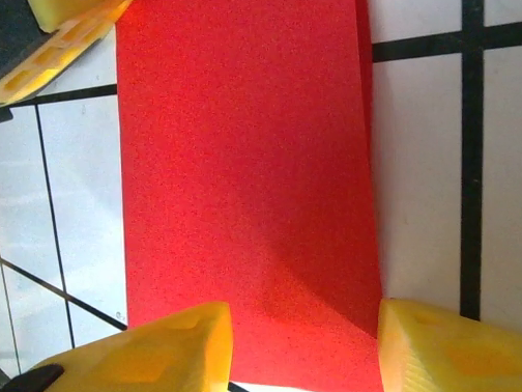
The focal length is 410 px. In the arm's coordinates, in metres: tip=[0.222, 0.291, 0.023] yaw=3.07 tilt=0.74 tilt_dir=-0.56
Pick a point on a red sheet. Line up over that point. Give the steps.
Red sheet: at (248, 183)
Spot straight below the gripper: (331, 304)
Gap right in the picture: about -0.026 m
Gap up in the picture: about 0.028 m
Picture right, in the arm's axes = (cos(yaw), sin(yaw)) = (cos(3.07), sin(3.07)) = (-0.997, 0.072)
Picture up, in the arm's axes = (-sin(yaw), cos(yaw)) = (-0.072, -0.997)
Move = gap right * picture right + gap up * picture up = -0.026 * (-0.997, 0.072) + 0.028 * (-0.072, -0.997) = (0.024, -0.030) m
New position = tip + move = (0.222, 0.291) + (0.024, -0.030) = (0.246, 0.261) m
Length of the move = sqrt(0.024^2 + (-0.030)^2) = 0.038 m
Lined up before the move (within 0.02 m)? 0.038 >= 0.02, so no
